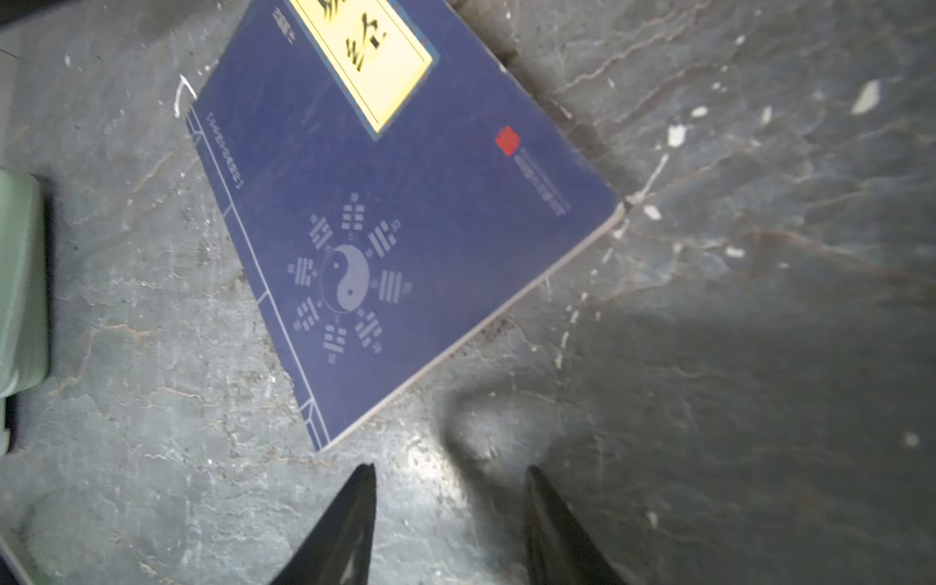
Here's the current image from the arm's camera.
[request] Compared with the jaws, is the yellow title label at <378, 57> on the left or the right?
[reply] left
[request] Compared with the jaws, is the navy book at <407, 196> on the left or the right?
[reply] left
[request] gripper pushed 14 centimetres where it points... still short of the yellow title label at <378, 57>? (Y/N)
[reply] N
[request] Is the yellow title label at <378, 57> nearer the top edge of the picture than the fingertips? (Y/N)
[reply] Y
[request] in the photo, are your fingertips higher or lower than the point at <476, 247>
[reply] lower
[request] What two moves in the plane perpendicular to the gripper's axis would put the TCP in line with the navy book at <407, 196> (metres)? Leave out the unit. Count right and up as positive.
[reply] [-0.012, 0.064]
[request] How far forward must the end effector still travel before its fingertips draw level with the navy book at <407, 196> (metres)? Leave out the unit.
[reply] 0.058
